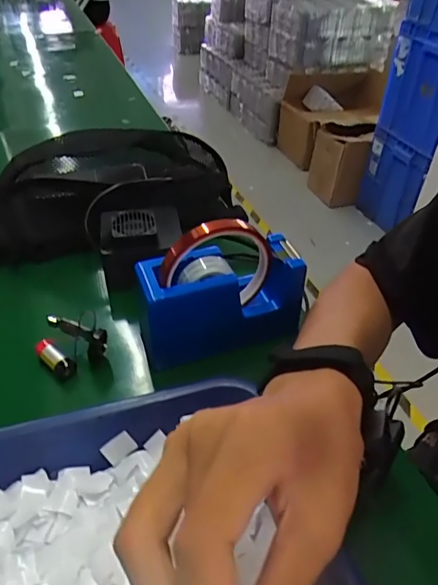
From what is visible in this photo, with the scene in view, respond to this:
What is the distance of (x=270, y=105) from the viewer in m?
2.705

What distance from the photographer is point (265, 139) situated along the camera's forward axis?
264.2cm

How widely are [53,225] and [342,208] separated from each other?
1.796 meters

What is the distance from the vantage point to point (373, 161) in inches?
77.98

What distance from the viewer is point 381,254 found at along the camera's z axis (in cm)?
37.9

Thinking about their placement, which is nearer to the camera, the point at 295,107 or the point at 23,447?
the point at 23,447

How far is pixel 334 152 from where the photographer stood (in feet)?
7.024

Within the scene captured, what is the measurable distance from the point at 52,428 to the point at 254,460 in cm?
18.7

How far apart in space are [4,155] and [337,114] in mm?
2137

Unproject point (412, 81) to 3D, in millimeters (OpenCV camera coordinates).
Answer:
(714, -779, 1725)

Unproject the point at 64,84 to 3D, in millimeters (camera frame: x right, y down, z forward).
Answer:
(-310, -418, 939)

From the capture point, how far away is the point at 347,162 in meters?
1.997

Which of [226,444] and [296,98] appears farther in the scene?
[296,98]

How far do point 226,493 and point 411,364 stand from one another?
0.476 metres

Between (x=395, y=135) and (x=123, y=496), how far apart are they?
1.866 meters

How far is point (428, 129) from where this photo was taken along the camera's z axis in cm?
163.0

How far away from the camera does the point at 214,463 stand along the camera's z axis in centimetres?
16.1

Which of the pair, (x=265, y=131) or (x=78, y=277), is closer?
(x=78, y=277)

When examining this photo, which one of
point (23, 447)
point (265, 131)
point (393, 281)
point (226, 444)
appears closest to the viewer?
point (226, 444)

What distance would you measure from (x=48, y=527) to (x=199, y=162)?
469 millimetres

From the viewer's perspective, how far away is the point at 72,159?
49.9cm

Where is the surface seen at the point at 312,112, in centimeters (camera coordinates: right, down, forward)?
(49.1, -94.4, 245.3)

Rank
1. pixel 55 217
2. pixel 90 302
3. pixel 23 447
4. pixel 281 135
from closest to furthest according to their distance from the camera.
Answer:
pixel 23 447
pixel 55 217
pixel 90 302
pixel 281 135
